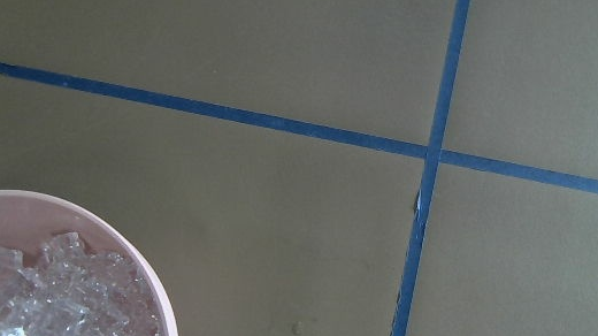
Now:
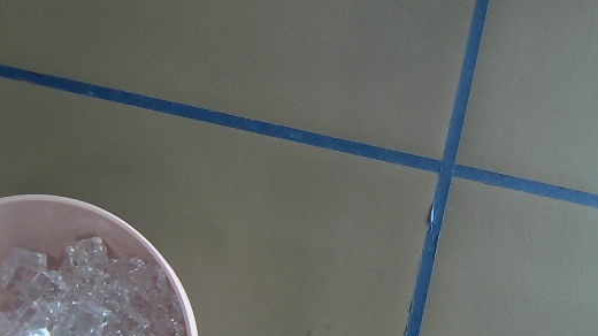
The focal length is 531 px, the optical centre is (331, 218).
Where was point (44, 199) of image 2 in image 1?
[13, 194]
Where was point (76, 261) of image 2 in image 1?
[52, 258]
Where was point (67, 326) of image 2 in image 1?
[43, 324]
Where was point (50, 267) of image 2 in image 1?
[25, 264]
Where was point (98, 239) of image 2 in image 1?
[74, 235]
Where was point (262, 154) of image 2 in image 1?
[243, 144]
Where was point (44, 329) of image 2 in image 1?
[19, 329]
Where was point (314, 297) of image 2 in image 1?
[299, 289]
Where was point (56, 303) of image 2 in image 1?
[32, 301]
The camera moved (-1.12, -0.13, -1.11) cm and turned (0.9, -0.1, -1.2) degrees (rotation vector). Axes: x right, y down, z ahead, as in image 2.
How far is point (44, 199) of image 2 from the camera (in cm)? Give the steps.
Match in image 1: (13, 194)
Lens distortion: small
With the camera's turn undone = (13, 194) rotated by (-0.9, 0.1, 1.2) degrees = (15, 196)
Shift in x = 15 - 44 = -29 px
Pixels from centre = 15 - 331 = -316 px
Depth = (focal length × move right - pixels from centre × move ahead) / shift = (531 × (-1.12) - (-316) × (-1.11)) / (-29) = (-594.72 - 350.76) / (-29) = -945.48 / (-29) = 32.6 cm
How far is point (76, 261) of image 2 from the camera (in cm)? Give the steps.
Match in image 1: (52, 258)
Lens distortion: small
With the camera's turn undone = (52, 258) rotated by (-0.9, 0.1, 1.2) degrees = (52, 261)
Shift in x = 52 - 76 = -24 px
Pixels from centre = 52 - 331 = -279 px
Depth = (focal length × move right - pixels from centre × move ahead) / shift = (531 × (-1.12) - (-279) × (-1.11)) / (-24) = (-594.72 - 309.69) / (-24) = -904.41 / (-24) = 37.7 cm
